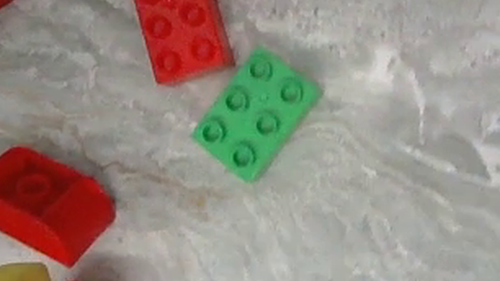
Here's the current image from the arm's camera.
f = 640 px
### An arrow in the image starts at the long red brick @ (175,4) and ends at the green brick @ (257,113). Ignoring vertical movement, which way does it point, left or right?
Right

### Copying the photo's arrangement of the green brick @ (257,113) and the long red brick @ (175,4) onto a shelf, which side would the long red brick @ (175,4) occupy, left or right?
Left

### Sweeping your gaze up the frame from its lower edge, which would you notice first, the green brick @ (257,113) or the long red brick @ (175,4)?
The green brick

